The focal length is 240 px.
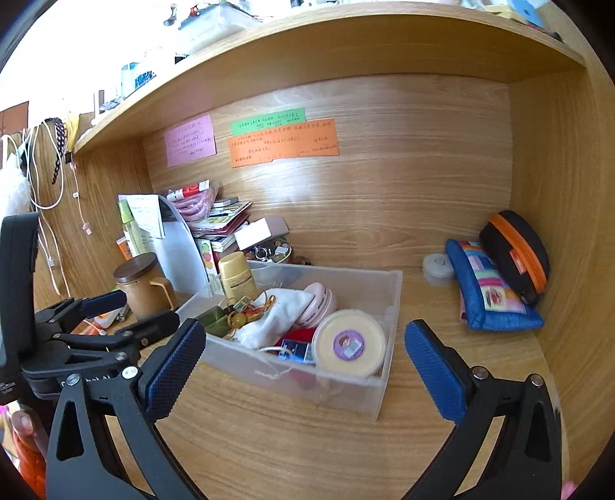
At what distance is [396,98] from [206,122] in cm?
35.8

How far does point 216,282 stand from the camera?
0.338m

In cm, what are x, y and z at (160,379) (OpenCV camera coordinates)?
(-4.9, 4.3, 6.3)

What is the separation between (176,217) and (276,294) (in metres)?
0.216

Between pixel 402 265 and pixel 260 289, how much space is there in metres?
0.265

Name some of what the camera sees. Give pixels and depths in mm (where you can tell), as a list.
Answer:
- yellow bottle (236,274): 319 mm
- pink compact (319,304): 283 mm
- white cloth pouch (275,314): 271 mm
- blue pouch (492,287): 234 mm
- round cream tub (350,344): 201 mm
- clear plastic bin (379,400)

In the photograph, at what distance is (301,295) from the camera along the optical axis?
28.9cm

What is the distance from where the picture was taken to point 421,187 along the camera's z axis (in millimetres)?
353

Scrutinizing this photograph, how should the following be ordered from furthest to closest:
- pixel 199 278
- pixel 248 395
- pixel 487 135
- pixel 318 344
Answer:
pixel 199 278
pixel 487 135
pixel 248 395
pixel 318 344

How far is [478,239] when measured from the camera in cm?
35.1

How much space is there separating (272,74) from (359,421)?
16.60 inches

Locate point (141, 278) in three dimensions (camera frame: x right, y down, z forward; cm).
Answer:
(-25.2, 3.5, 30.6)

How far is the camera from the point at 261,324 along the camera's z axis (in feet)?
0.865

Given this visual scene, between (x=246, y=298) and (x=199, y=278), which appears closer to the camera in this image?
(x=246, y=298)

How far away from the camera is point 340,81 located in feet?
0.993

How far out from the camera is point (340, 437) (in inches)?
7.02

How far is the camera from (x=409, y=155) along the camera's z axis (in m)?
0.335

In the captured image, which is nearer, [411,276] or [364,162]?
[364,162]
